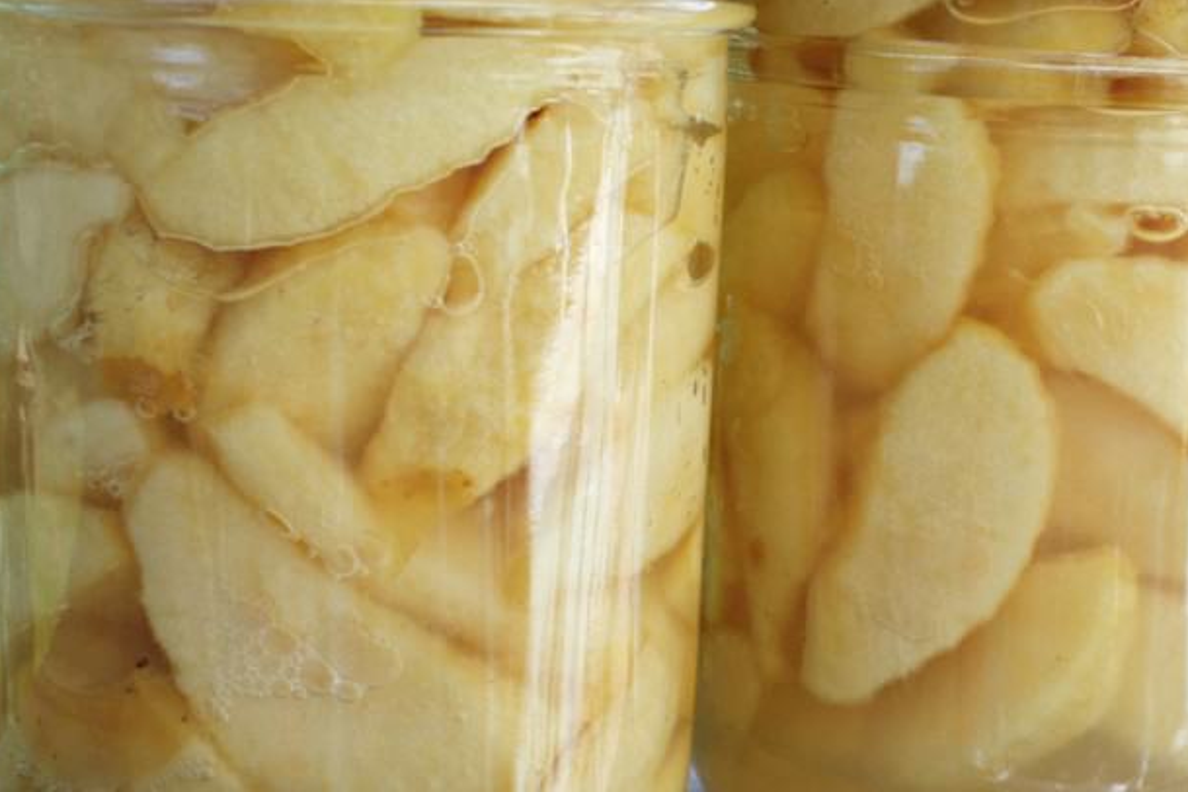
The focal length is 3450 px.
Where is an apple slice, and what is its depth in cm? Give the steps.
Location: (356, 141)
Edge pixels: (147, 209), (611, 53)
Apparent size = √((611 − 147)² + (209 − 53)²) = 490 px
Actual size ≈ 5.3 cm
Distance from the camera = focal length × actual size / apparent size = 3450 × 5.3 / 490 = 37.3 cm
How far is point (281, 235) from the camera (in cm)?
37.1
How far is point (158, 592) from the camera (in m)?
0.380
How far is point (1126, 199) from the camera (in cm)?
41.7
